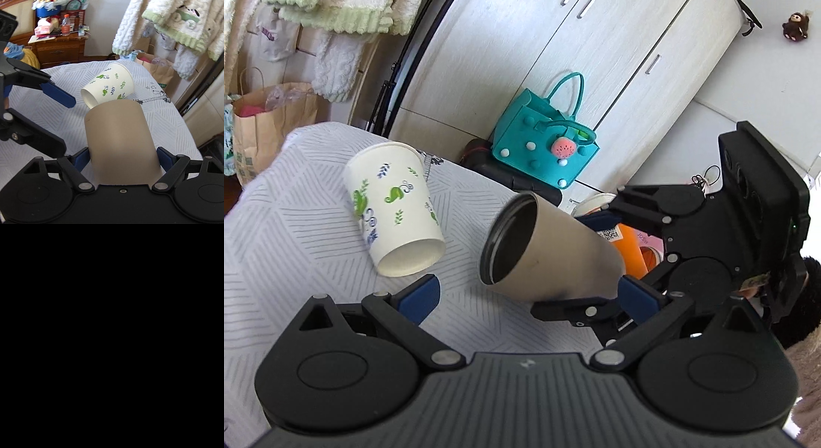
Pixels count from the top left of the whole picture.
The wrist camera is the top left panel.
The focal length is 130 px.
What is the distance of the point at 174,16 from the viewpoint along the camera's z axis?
0.393 m

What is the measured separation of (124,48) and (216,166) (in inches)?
33.42

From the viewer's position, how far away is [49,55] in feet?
2.744

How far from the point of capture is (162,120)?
24.7 centimetres

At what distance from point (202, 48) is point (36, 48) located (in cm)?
103.3

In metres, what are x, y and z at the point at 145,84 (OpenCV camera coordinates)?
(0.080, -0.069, 0.302)

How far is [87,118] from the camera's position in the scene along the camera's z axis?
5.22 inches

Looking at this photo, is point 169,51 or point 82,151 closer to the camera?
point 82,151

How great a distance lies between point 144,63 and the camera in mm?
831

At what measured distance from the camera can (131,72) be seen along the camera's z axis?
322 mm

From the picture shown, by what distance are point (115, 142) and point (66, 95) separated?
4.24 inches

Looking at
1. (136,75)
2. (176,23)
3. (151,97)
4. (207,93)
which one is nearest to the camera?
(151,97)

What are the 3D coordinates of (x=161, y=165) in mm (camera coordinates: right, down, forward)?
(47, 51, 108)

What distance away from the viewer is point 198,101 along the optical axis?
2.386 feet

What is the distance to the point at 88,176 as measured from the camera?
0.548 ft

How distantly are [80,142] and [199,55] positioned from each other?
704 mm

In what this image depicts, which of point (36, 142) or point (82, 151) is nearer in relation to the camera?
point (36, 142)
